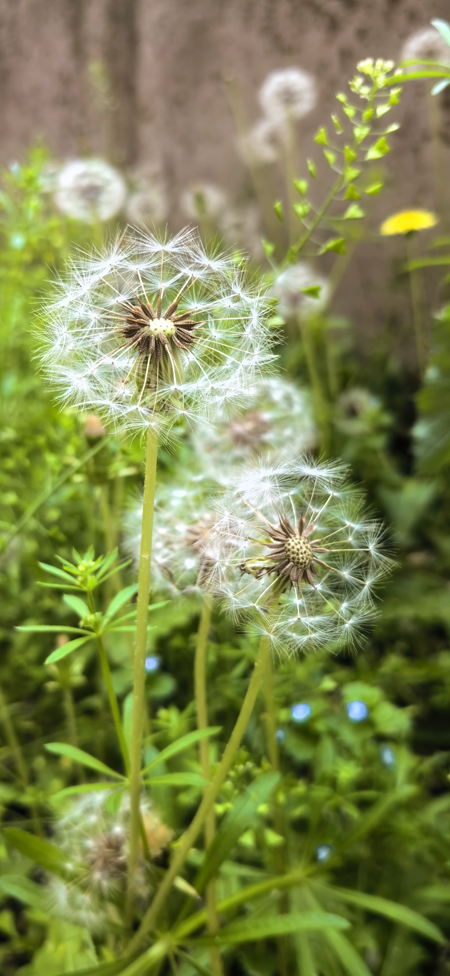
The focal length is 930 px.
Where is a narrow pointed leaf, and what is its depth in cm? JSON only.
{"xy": [273, 927], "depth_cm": 21.9}
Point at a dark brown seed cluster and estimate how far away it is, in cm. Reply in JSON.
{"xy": [157, 329], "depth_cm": 18.1}
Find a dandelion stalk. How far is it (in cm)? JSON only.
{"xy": [140, 653], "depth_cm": 19.4}
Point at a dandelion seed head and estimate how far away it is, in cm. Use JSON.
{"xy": [90, 190], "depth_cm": 54.6}
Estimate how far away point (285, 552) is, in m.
0.189
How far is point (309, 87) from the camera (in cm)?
54.4
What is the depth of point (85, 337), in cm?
20.0
